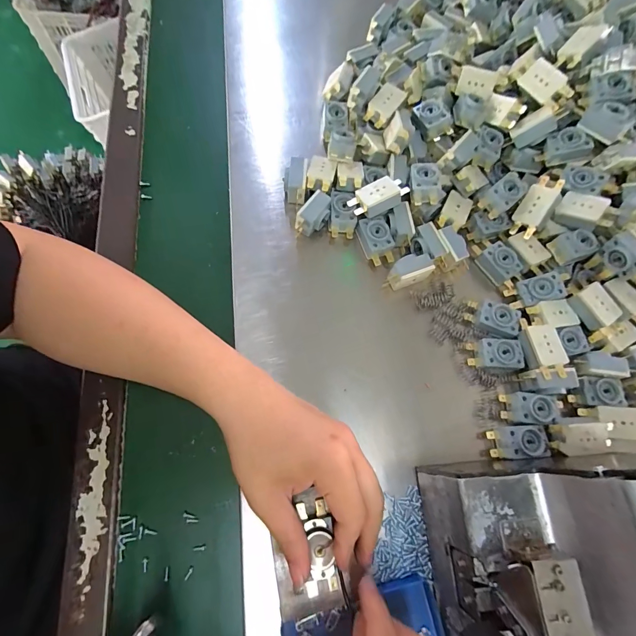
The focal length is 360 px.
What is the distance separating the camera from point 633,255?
1.088ft

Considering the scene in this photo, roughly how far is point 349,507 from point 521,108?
409 mm

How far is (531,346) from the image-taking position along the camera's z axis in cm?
33.2

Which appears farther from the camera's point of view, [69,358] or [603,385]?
[603,385]

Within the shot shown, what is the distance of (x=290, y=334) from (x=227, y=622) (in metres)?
0.23

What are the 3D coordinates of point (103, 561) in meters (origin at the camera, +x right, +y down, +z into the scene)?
(-0.170, 0.193, 0.270)

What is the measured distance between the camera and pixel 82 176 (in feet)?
2.81

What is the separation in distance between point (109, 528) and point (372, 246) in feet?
1.11

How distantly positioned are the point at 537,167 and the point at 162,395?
0.45 meters

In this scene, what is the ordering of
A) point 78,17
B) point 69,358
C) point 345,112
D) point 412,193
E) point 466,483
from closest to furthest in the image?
point 466,483 → point 69,358 → point 412,193 → point 345,112 → point 78,17

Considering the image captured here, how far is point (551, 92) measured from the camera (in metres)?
0.38

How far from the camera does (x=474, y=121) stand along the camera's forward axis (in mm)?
397

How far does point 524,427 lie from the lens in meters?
0.31

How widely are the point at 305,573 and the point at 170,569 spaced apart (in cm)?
12.4

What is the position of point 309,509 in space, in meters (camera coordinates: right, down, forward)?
(-0.007, 0.143, 0.264)

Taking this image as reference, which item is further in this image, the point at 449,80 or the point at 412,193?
the point at 449,80

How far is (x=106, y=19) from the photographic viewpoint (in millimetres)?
1113

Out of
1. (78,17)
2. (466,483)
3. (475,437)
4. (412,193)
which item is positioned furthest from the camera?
(78,17)

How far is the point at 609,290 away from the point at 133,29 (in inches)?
25.68

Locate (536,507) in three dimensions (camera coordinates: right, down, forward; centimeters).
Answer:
(13.9, 12.2, 23.3)

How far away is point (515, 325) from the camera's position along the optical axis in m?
0.34

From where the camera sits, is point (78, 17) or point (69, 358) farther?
point (78, 17)

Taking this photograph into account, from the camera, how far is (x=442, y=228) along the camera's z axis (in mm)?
371
